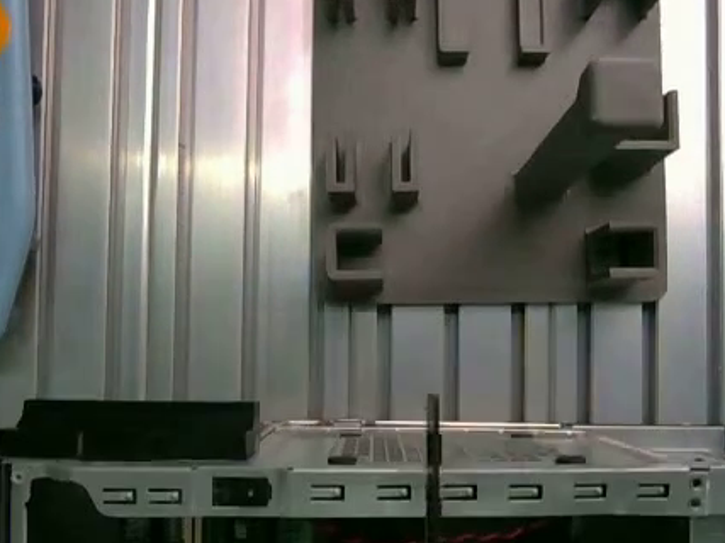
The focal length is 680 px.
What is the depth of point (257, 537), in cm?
32.7
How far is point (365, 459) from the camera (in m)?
0.25
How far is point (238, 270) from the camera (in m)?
0.39
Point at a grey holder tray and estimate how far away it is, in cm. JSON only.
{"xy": [494, 119], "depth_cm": 39.4}
